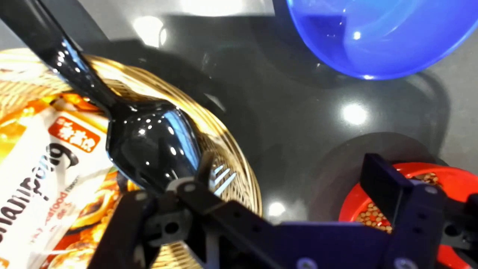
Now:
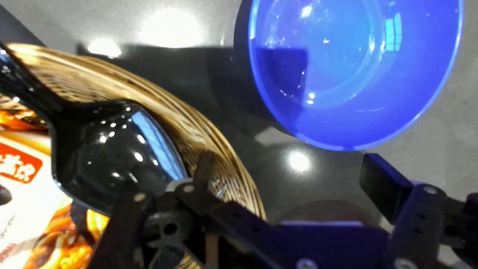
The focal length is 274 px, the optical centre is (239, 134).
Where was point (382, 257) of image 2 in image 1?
on the gripper
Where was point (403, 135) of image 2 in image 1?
[456, 61]
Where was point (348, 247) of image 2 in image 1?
on the gripper
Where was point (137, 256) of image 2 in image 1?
on the gripper
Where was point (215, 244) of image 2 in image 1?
on the gripper
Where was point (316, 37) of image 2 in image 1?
out of view
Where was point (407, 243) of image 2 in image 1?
on the gripper
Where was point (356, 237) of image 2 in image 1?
on the gripper
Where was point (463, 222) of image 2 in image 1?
on the gripper
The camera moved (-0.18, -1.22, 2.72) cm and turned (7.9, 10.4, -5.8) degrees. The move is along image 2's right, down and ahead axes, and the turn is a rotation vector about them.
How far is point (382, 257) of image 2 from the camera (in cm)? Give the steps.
In image 1: it moves with the camera, so can't triangulate
Estimated depth ≈ 7.6 cm
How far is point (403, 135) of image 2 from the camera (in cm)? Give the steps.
In image 1: (456, 61)
Lens distortion: small
Without the rotation = (456, 61) rotated by (-7.9, -10.4, 5.8) degrees = (385, 123)
Shift in x = 385 - 403 = -18 px
Pixels from centre = 385 - 239 = 146 px
Depth = (focal length · move right - pixels from centre · move ahead) / shift = (274 · (-0.18) - 146 · 2.72) / (-18) = (-49.32 - 397.12) / (-18) = -446.44 / (-18) = 24.8 cm
